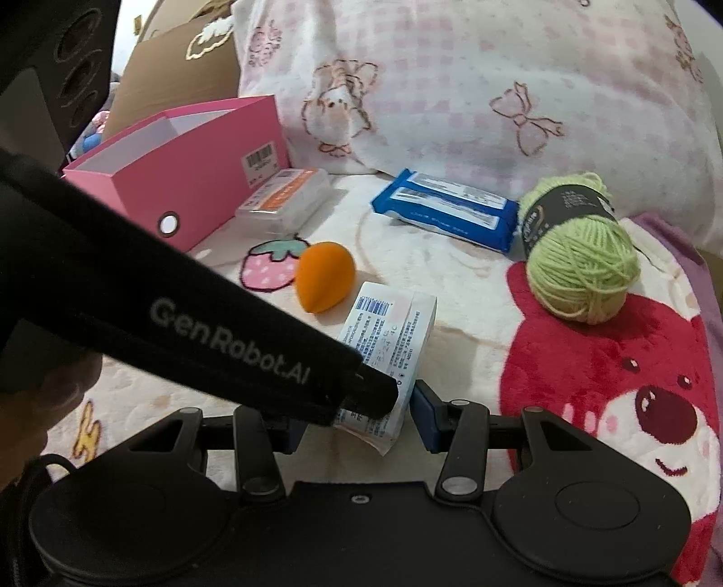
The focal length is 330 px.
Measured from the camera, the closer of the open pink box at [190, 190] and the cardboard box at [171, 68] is the open pink box.
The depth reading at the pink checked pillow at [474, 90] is 0.263m.
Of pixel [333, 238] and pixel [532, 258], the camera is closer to pixel [532, 258].
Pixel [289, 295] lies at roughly 0.234m from the camera.
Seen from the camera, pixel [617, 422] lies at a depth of 0.133m.
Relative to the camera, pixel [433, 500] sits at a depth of 0.053m.
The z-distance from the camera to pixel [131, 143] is 0.399m.
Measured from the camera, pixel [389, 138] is 0.318m away.
